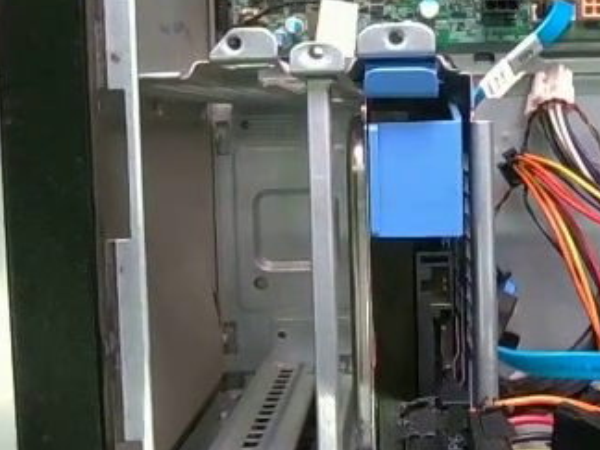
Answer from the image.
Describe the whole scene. This looks like the inside of an open computer case. A metal frame with an empty bay takes up the left and middle, with a blue part fitted beside it. Part of a green circuit board shows along the top, and coloured wires and flat blue cables run down the right side.
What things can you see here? There is a metal frame, a blue bracket, a green circuit board, and several coloured wires and cables.
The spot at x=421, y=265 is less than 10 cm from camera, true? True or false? False
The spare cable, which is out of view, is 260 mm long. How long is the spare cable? The spare cable is 260 mm long.
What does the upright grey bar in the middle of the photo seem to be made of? Bare grey metal
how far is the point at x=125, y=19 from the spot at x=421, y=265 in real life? Approx. 8.6 cm
